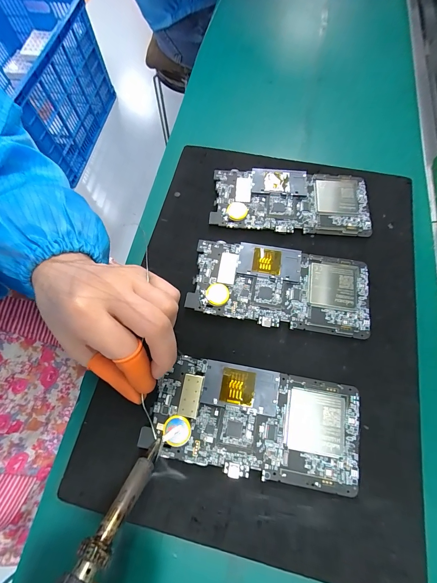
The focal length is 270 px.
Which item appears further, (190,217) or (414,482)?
(190,217)

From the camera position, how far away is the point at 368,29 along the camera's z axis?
47.9 centimetres

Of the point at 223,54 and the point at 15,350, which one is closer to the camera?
the point at 15,350

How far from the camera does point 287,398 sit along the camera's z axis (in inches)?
8.13

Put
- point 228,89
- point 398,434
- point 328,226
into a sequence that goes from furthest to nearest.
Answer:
point 228,89, point 328,226, point 398,434

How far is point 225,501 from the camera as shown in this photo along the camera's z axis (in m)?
0.189

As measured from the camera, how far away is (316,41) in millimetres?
538

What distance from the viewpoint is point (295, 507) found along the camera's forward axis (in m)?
0.185

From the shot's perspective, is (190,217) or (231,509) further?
(190,217)

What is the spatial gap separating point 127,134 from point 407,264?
170.1cm

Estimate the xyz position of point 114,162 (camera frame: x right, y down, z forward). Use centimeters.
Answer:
(-59.4, -73.7, 155.7)

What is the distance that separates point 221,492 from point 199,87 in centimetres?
103.8

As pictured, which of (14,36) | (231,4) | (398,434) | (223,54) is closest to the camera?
(398,434)

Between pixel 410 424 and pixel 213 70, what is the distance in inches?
37.75

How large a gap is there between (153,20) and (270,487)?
0.947 m

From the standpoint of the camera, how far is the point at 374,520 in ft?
0.604

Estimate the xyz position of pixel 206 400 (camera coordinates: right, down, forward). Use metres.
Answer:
(-0.009, 0.082, 0.205)

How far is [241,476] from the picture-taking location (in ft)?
0.624

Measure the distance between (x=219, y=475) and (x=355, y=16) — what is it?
2.238 feet

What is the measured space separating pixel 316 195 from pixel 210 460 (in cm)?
25.5

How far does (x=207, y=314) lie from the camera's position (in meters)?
0.233

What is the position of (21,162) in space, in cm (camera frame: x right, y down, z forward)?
(-19.4, -12.7, 26.7)

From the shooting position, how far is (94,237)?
24.8 centimetres
